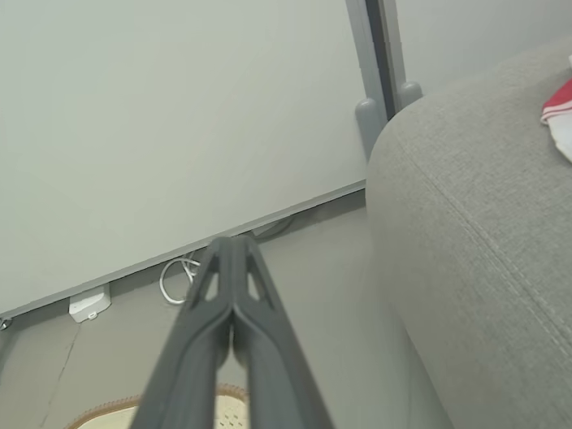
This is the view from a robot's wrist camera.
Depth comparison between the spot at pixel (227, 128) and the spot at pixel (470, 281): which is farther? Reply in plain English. The spot at pixel (227, 128), it's more distant.
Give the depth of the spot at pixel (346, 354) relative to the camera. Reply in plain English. Close to 24.8 inches.
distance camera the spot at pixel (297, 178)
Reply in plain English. 31.8 inches, roughly.
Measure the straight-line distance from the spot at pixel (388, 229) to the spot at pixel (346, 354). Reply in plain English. approx 11.5 inches
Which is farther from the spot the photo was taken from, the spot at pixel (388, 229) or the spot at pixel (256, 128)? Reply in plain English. That would be the spot at pixel (256, 128).
